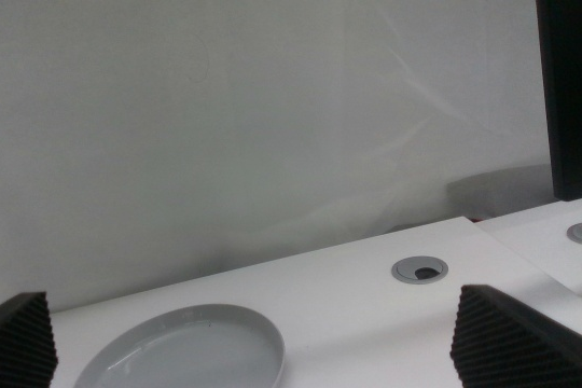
Query: How far do I need to slide sideways to line up with the grey bowl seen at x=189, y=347, in cm? Reply in plain English.
Result: Just about 5.5 cm to the left.
Query: Is the gripper going to be short of the grey bowl even after moving 10 cm in the direction it points?
Result: yes
